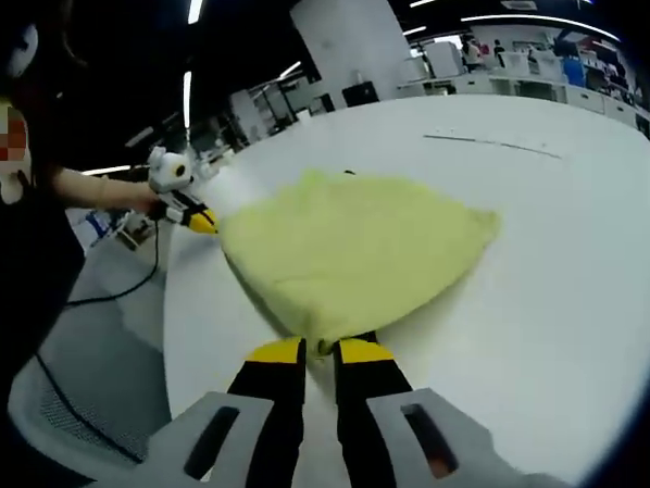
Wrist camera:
Q1. So how far away from us is the spot at (x=446, y=229) in this picture?
a. 10.8 in b. 7.1 in c. 4.6 in
A1. b

Q2. How distant is the spot at (x=446, y=229) from the spot at (x=391, y=82)?
a. 56.9 in b. 121.2 in c. 83.0 in d. 39.0 in
A2. b

Q3. The spot at (x=429, y=130) or the spot at (x=191, y=267), which one's closer?
a. the spot at (x=429, y=130) b. the spot at (x=191, y=267)
A3. b

Q4. Can you tell how far the spot at (x=509, y=314) is from the camera?
a. 2.9 in b. 6.7 in c. 4.4 in
A4. c

Q5. Determine the additional camera distance of the spot at (x=391, y=82) over the spot at (x=354, y=162).
a. 25.3 in b. 75.0 in c. 43.5 in
A5. b

Q6. Give me the depth of the spot at (x=229, y=259).
a. 24.1 in b. 6.1 in c. 12.1 in d. 48.1 in
A6. c

Q7. If you stretched a string from the spot at (x=354, y=162) straight to the spot at (x=229, y=259), how long would it be?
a. 111.9 in b. 52.5 in c. 24.6 in d. 11.5 in
A7. d

